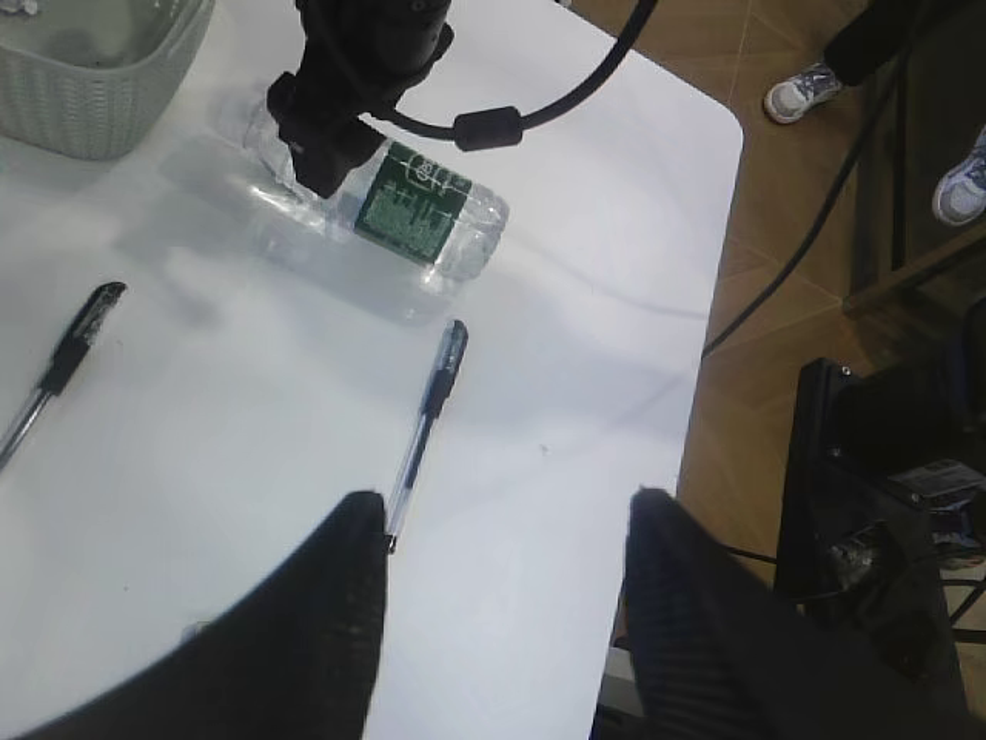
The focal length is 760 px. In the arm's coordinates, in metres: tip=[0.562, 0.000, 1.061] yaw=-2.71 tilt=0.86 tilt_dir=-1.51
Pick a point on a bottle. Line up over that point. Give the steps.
Bottle: at (398, 201)
Going straight down, the gripper lands at: (263, 635)
Offset right in the image ≈ 0.041 m
Offset up in the image ≈ 0.243 m
Image right, in the arm's axes = (cos(yaw), sin(yaw)) = (cos(-2.71), sin(-2.71)) = (-0.908, -0.418)
Image up, in the arm's axes = (-sin(yaw), cos(yaw)) = (0.418, -0.908)
Move = offset right * image right + offset up * image up = 0.041 * (-0.908, -0.418) + 0.243 * (0.418, -0.908) = (0.064, -0.238) m
Target = tip + move = (0.562, 0.000) + (0.064, -0.238) = (0.626, -0.238) m
Distance to move = sqrt(0.064^2 + (-0.238)^2) = 0.246 m
Already lined up (within 0.02 m)? 0.246 >= 0.02, so no
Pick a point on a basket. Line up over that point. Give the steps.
Basket: at (94, 70)
Going straight down, the gripper lands at: (263, 635)
Offset right in the image ≈ -0.117 m
Offset up in the image ≈ 0.238 m
Image right, in the arm's axes = (cos(yaw), sin(yaw)) = (cos(-2.71), sin(-2.71)) = (-0.908, -0.418)
Image up, in the arm's axes = (-sin(yaw), cos(yaw)) = (0.418, -0.908)
Move = offset right * image right + offset up * image up = -0.117 * (-0.908, -0.418) + 0.238 * (0.418, -0.908) = (0.206, -0.167) m
Target = tip + move = (0.562, 0.000) + (0.206, -0.167) = (0.768, -0.167) m
Distance to move = sqrt(0.206^2 + (-0.167)^2) = 0.265 m
Already lined up (within 0.02 m)? 0.265 >= 0.02, so no
